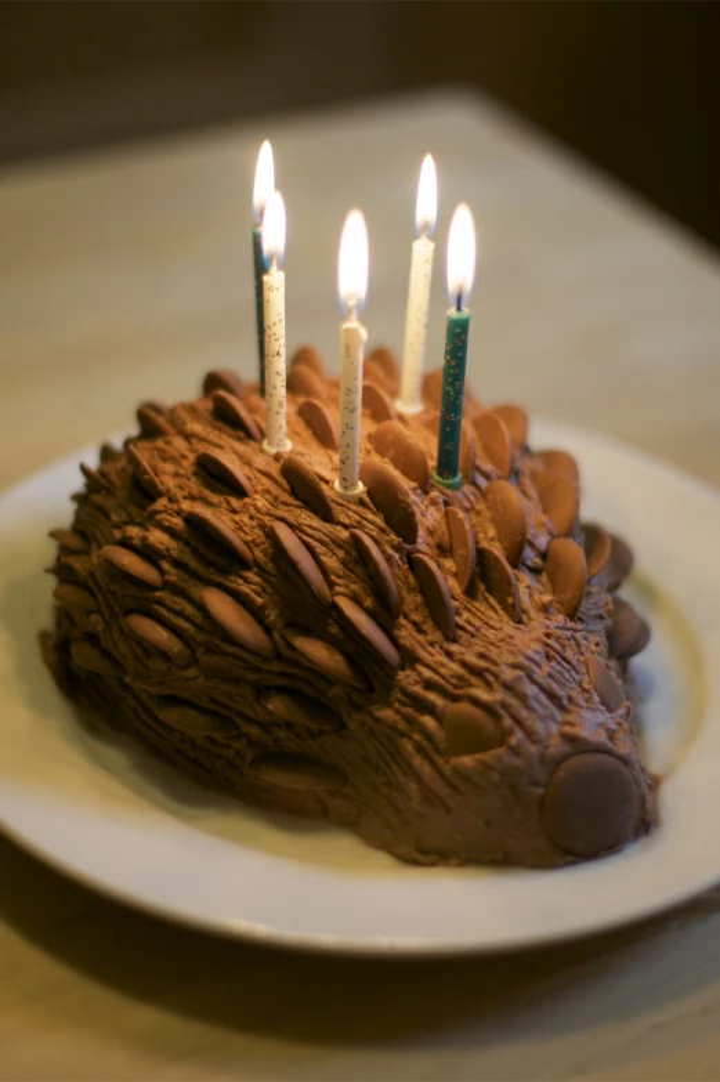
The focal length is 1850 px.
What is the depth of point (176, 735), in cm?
56.6
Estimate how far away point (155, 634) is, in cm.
54.9
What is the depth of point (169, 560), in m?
0.559
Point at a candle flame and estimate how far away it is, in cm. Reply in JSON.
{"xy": [460, 256], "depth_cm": 55.6}
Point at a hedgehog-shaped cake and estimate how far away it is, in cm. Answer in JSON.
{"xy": [362, 622], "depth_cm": 53.8}
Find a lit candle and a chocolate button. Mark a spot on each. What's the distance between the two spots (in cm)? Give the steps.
Lit candle: at (351, 348), depth ≈ 53.8 cm
Chocolate button: at (590, 804), depth ≈ 52.9 cm
Gap across the image ≈ 14.8 cm
Depth gap = 53.8 − 52.9 = 0.9 cm
Distance = √(gap across the image² + depth gap²) = √(14.8² + 0.9²) = 14.8 cm
